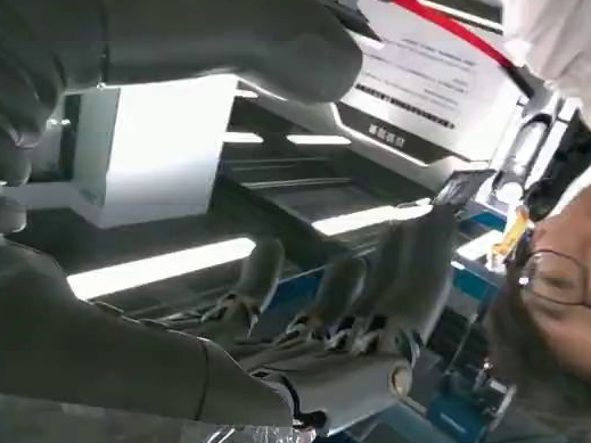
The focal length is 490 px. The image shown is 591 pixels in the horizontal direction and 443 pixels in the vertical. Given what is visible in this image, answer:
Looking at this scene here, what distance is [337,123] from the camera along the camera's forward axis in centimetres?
729.0

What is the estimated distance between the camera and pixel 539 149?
65.71 inches

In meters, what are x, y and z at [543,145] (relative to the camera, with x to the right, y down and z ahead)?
(0.888, -0.276, 1.676)

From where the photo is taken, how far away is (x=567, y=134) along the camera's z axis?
1.670 metres

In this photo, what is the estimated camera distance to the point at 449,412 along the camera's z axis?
192.8 centimetres

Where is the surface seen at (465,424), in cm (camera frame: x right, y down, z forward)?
(68.7, 82.4, 188.9)

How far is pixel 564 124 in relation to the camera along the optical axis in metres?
1.678

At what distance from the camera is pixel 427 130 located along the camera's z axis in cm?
688.9

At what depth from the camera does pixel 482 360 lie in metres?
2.022

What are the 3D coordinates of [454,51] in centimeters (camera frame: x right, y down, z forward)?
(219.7, -233.6, 664.8)

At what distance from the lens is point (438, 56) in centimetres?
680.0

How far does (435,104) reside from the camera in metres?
6.833
